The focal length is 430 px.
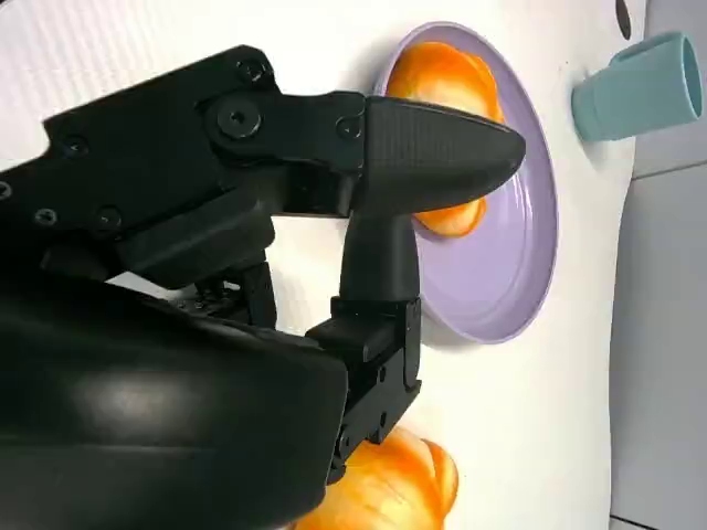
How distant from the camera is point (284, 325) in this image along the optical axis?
211 mm

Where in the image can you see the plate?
(507, 254)

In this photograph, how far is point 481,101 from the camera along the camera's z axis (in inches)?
10.82

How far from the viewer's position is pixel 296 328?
0.216 metres
